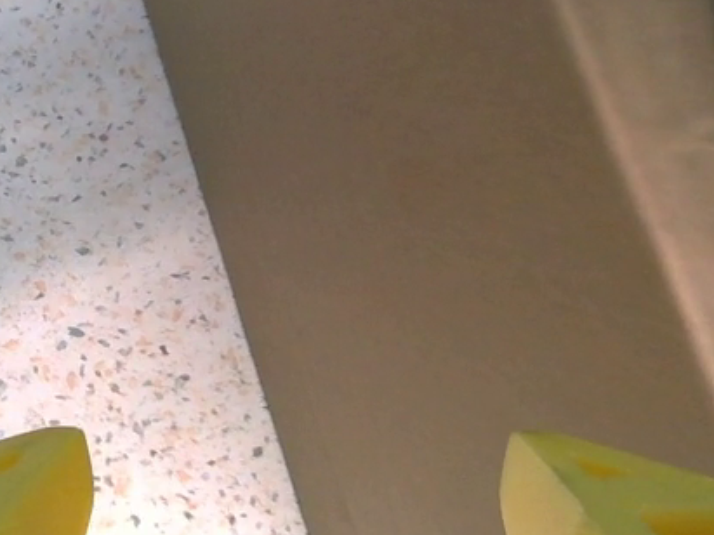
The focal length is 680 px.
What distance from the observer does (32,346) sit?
19.9 centimetres

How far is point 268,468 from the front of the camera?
23.7cm

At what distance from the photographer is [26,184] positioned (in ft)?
0.677

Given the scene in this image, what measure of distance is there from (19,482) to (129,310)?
5.95 inches

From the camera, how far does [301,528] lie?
0.786 ft

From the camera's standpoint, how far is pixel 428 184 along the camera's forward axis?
150 millimetres

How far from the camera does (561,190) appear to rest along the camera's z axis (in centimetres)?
12.4

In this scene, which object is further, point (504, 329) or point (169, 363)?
point (169, 363)

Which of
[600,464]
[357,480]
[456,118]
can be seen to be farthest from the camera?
[357,480]

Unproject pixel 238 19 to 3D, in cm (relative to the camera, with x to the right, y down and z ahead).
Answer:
(-3.4, -7.2, 19.0)

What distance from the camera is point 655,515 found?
7.4 centimetres

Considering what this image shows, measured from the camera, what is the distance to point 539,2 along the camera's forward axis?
11.5 cm

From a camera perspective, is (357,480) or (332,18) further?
(357,480)

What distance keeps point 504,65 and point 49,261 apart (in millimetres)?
153

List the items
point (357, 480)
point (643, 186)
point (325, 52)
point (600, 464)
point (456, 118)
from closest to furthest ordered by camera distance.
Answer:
point (600, 464), point (643, 186), point (456, 118), point (325, 52), point (357, 480)

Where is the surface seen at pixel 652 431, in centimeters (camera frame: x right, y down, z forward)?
(5.1, 2.8, 12.5)

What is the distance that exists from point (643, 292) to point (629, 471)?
44mm

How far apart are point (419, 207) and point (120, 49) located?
0.143m

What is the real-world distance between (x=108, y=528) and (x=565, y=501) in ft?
0.551

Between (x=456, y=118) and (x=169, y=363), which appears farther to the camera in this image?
(x=169, y=363)

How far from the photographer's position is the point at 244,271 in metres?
0.228

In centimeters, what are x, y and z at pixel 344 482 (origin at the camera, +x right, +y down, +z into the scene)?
(-0.4, 6.6, 21.4)

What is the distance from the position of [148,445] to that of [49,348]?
0.044 meters
